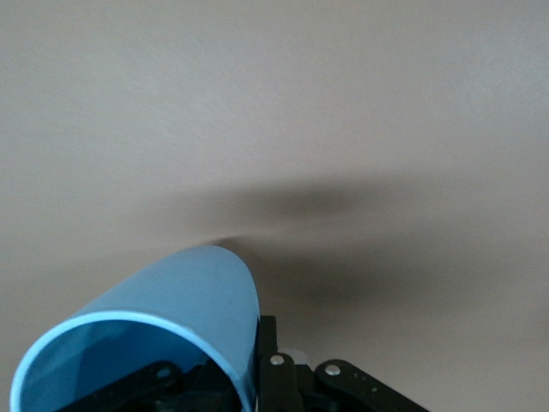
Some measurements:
Find the blue cup. Give the pixel, then the depth in cm. -> column 167, row 318, 10.2 cm
In this image, is pixel column 305, row 96 over 47 cm away from the camera? -> Nope.
